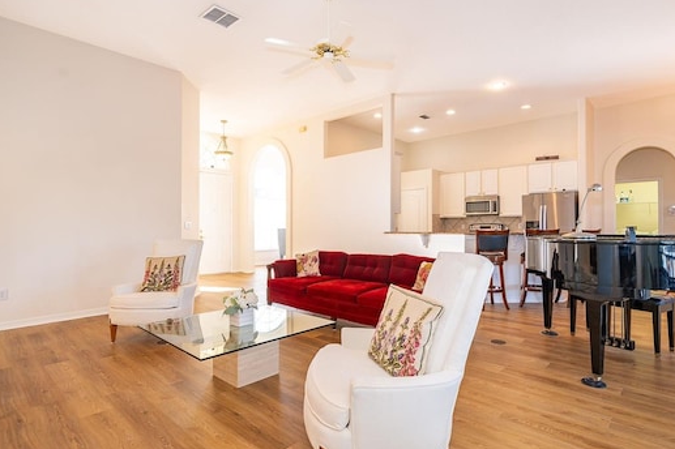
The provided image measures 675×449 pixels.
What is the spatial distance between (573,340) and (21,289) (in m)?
5.93

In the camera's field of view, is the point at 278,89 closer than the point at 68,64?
No

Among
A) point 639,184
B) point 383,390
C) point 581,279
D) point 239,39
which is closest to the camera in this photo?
point 383,390

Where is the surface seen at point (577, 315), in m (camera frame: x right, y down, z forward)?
(3.06, 1.16, 4.35)

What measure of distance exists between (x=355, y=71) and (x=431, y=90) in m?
1.37

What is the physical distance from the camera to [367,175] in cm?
595

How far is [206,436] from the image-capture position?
6.31 ft

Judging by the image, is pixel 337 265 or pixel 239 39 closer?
pixel 239 39

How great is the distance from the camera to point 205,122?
7.45 metres

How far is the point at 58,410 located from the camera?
7.33 feet

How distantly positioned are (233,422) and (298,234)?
16.9 feet

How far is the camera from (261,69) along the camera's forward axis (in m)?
4.96

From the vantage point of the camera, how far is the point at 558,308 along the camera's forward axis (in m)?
4.79

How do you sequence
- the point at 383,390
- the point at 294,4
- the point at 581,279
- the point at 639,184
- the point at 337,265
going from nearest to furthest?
1. the point at 383,390
2. the point at 581,279
3. the point at 294,4
4. the point at 337,265
5. the point at 639,184

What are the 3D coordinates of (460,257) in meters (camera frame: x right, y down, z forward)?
(0.62, 0.17, 1.74)

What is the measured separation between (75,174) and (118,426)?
3.58 meters

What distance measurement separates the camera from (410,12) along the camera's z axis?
353 centimetres

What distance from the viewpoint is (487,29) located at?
380cm

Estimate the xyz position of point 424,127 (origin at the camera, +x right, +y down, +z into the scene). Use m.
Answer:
(1.90, -2.08, 7.58)

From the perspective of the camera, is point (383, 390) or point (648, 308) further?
point (648, 308)

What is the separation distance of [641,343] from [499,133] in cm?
515

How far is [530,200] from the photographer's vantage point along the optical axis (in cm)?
627

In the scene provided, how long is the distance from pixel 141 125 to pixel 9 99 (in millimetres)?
1300
